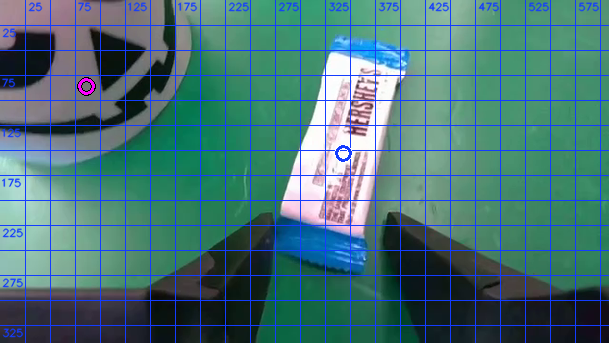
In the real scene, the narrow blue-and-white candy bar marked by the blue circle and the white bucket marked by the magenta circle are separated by 91 mm, point to point.
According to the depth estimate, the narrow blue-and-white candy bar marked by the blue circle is 109 mm from the camera.
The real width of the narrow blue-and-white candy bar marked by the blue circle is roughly 27 mm.
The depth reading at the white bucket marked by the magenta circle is 103 mm.
